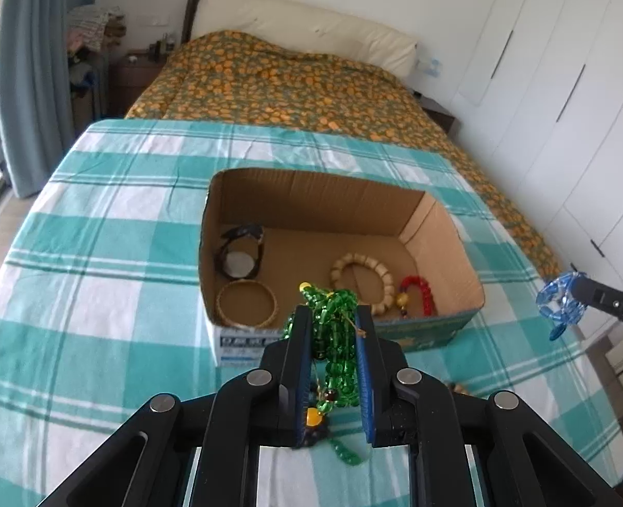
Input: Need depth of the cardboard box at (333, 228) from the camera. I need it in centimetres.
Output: 44.7 centimetres
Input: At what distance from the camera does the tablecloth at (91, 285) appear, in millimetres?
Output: 298 millimetres
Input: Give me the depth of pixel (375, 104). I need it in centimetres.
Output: 183.1 centimetres
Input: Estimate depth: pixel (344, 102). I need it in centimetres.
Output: 172.8 centimetres
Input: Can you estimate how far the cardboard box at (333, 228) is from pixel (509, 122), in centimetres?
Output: 231.1 centimetres
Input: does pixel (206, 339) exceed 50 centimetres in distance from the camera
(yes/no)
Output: No
